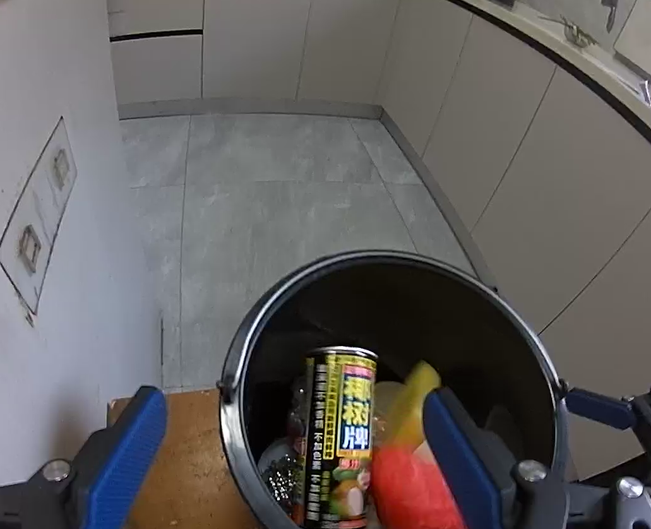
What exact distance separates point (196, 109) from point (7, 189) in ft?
5.271

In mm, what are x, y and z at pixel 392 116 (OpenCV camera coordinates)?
(321, -691, 1693)

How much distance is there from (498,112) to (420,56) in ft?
1.730

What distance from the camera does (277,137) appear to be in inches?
62.74

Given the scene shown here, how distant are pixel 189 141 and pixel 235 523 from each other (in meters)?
1.460

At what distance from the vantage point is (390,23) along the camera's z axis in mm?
1459

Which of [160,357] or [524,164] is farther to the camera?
[524,164]

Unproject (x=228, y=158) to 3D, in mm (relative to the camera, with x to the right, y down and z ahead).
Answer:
(-371, -418, 1437)

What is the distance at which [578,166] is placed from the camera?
792 mm

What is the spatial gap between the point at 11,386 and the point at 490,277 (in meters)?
1.260

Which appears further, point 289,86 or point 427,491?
point 289,86

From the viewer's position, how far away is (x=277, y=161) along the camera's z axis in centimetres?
147.5

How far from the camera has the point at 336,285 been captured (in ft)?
0.939

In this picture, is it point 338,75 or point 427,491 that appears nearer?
point 427,491

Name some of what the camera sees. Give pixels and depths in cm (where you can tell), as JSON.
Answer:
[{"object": "yellow-and-black can", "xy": [343, 440]}, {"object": "red fruit", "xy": [412, 503], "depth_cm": 22.5}, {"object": "banana peel", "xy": [418, 396]}, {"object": "black bin", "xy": [428, 269], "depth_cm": 29.1}]

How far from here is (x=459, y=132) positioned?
1254 millimetres

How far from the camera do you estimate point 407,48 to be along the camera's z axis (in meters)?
1.452

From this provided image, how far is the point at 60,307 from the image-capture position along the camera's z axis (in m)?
0.293
